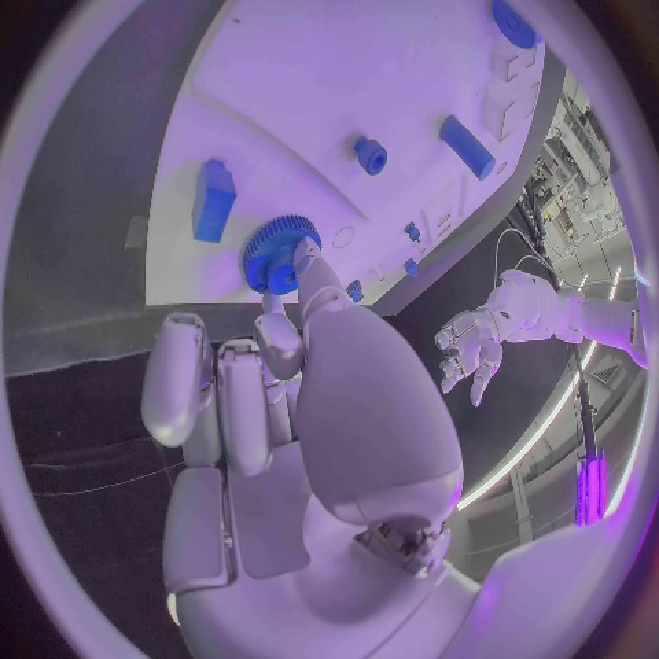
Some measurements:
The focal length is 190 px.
- deeper object, the surface at (398,275) vs the surface at (387,293): The surface at (387,293)
- blue gear (x, y): (282,253)
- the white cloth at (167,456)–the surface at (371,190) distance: No white cloth visible
